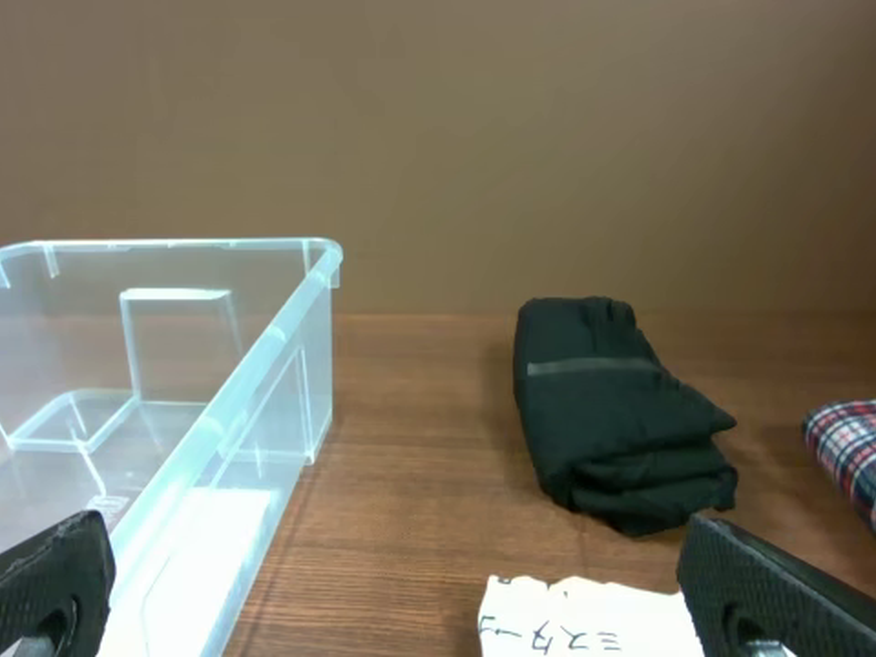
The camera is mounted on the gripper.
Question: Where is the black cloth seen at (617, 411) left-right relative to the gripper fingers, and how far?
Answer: About 0.13 meters to the right, I think.

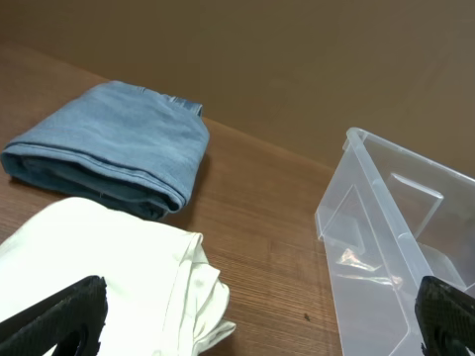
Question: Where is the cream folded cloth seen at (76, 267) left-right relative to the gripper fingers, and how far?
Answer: About 0.11 meters to the left, I think.

